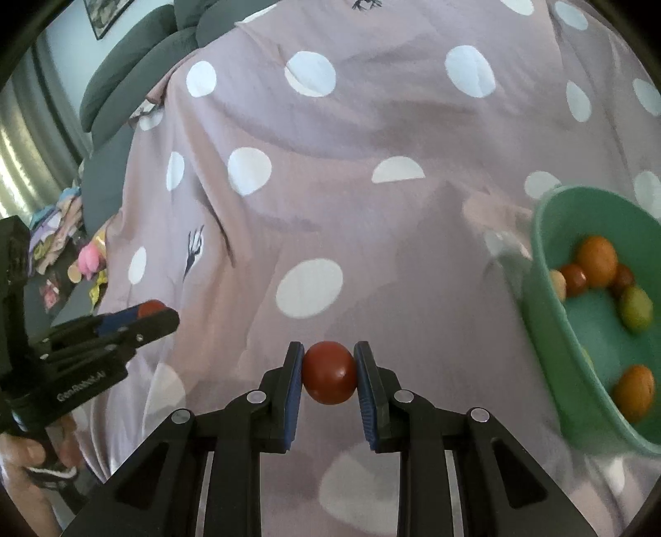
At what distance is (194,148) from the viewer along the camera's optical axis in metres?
0.289

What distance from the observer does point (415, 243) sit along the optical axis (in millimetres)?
224

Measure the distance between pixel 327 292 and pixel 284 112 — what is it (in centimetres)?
24.3

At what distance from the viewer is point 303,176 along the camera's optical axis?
303 millimetres

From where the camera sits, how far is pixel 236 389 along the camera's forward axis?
184 mm

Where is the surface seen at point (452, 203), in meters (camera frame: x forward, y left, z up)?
(0.211, -0.116, 0.075)

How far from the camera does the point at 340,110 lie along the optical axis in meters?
0.262

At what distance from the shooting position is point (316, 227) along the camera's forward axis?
0.287m

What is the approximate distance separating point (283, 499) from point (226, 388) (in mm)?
110

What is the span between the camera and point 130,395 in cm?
20.9

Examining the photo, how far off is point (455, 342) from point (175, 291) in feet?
1.084

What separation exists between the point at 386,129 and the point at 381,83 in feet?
0.202

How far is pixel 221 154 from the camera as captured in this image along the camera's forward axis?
30.1 cm

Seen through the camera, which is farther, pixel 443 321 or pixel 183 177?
pixel 183 177

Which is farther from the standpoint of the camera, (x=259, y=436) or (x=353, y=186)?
(x=353, y=186)

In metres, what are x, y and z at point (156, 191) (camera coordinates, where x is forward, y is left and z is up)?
(0.362, 0.314, 0.166)

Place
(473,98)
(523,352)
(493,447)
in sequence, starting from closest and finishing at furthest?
1. (493,447)
2. (523,352)
3. (473,98)
